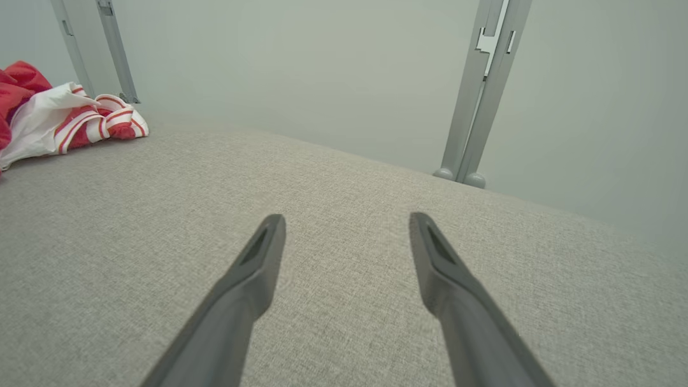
At what distance from the camera does the point at (543, 175) appear?
a) 54.9 cm
b) 30.9 cm
Answer:
a)
At what distance from the camera does the point at (290, 292) appear?
a) 4.2 cm
b) 19.0 cm
c) 2.0 cm
d) 9.0 cm
Answer:
b)
Checking: how far is the point at (280, 3) from the point at (121, 206)?
a) 50.4 cm
b) 25.0 cm
Answer:
a)
Estimate how far from the lens the point at (255, 164) is.
a) 116.9 cm
b) 32.7 cm
c) 221.1 cm
d) 61.8 cm
Answer:
b)
closest to cam between the point at (121, 206) and the point at (87, 20)?
a) the point at (87, 20)
b) the point at (121, 206)
Answer:
b)
